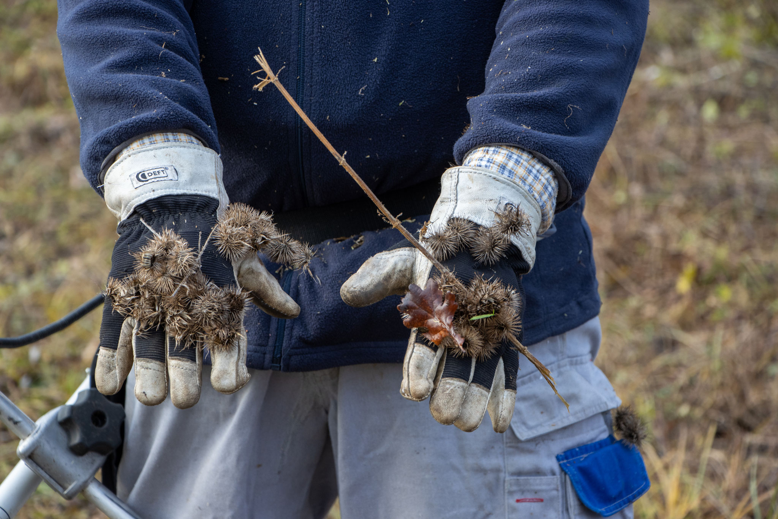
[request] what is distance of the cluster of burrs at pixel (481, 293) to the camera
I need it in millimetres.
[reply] 764 mm.
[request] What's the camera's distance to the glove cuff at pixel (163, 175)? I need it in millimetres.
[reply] 791 mm.
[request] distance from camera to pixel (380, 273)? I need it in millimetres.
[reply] 791 mm.
